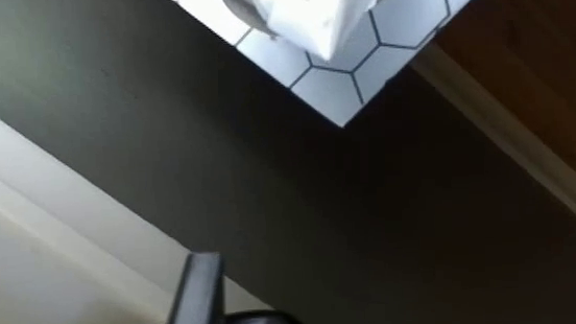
How far away from the viewer does point (372, 130) sit?
A) 379 millimetres B) 699 millimetres
B
From the camera, how far is point (484, 163)?
A) 533 millimetres B) 947 millimetres C) 1683 millimetres D) 300 millimetres
B
Is point (560, 117) or point (309, 280) the nearer one?
A) point (560, 117) B) point (309, 280)
B
Please determine whether point (298, 292) is closer to the camera than point (430, 29).
A) No B) Yes
A
How far apart, point to point, are point (314, 303) and point (298, 292) (millimetres)?
13 millimetres.
how about point (314, 303), is it farther than 900 millimetres from the camera
A) No B) Yes
A
How far would I have to move to get from point (372, 130) to point (560, 117) in a straight line?
A) 613 millimetres B) 2132 millimetres C) 1143 millimetres
A
Point (309, 280) is how far from point (484, 163)?
A) 559 millimetres B) 916 millimetres C) 1500 millimetres D) 2457 millimetres
A
